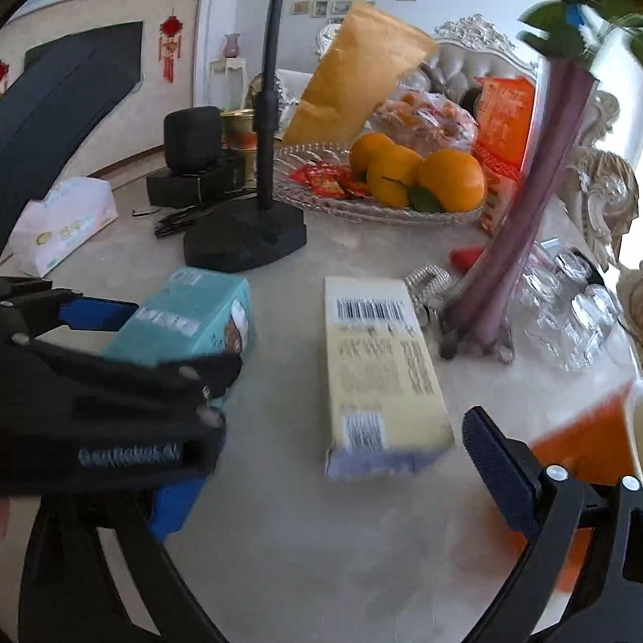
The cream rectangular cardboard box appears at a camera distance of 114 millimetres.
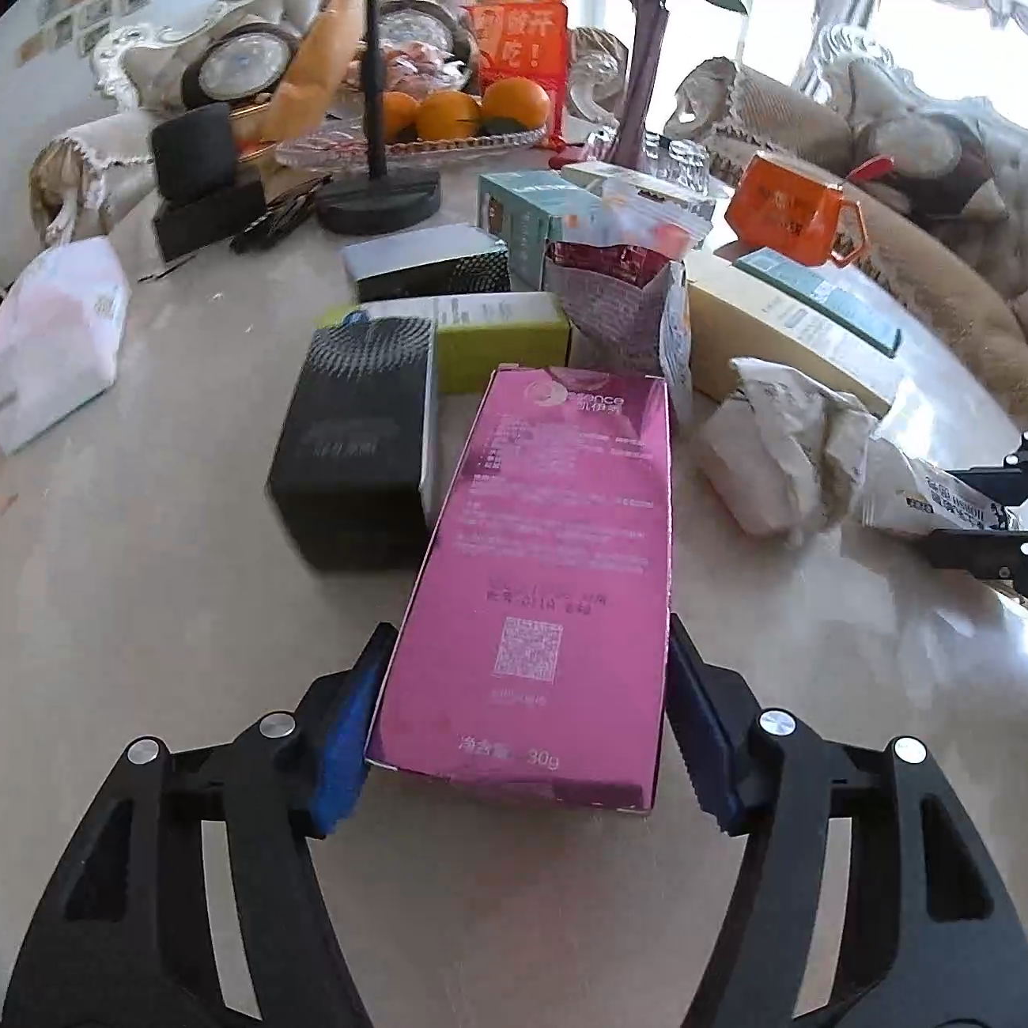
The long pink box @ (558, 506) appears at a camera distance of 120 millimetres.
